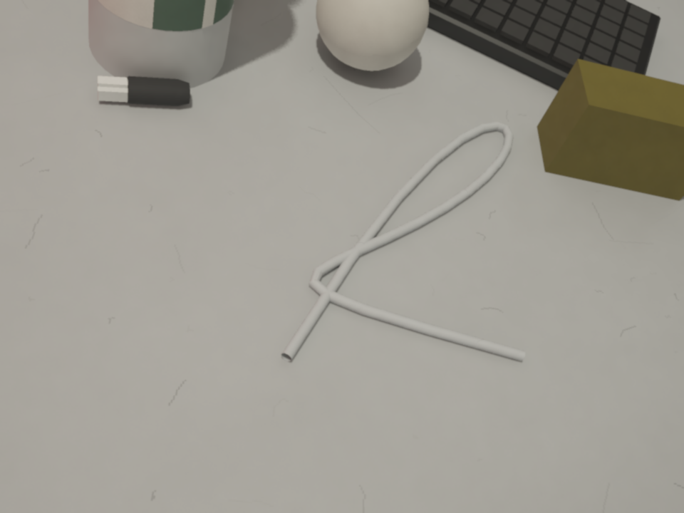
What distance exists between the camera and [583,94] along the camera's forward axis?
1.409 feet

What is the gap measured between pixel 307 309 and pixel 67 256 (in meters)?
0.110

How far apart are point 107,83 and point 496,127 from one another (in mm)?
226

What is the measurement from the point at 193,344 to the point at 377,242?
10.9cm

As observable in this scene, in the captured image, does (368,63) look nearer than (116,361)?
No

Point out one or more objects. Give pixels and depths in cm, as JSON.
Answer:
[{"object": "block", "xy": [616, 130], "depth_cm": 43.5}]

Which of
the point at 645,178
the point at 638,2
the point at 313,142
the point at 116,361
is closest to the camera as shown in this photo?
the point at 116,361

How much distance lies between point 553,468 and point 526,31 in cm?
30.3

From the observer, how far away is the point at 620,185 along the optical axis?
1.538 feet

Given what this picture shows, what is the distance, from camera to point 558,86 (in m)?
0.512

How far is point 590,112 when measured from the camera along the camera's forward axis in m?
0.426

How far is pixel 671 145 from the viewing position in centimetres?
44.2

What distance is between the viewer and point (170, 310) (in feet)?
1.120

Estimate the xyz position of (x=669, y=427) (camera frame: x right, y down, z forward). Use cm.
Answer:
(15.7, 8.2, 37.1)

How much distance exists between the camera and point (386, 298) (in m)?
0.375

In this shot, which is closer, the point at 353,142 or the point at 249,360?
the point at 249,360

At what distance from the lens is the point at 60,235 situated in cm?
35.1

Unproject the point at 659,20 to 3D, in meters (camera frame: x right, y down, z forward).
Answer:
(0.238, -0.177, 0.582)
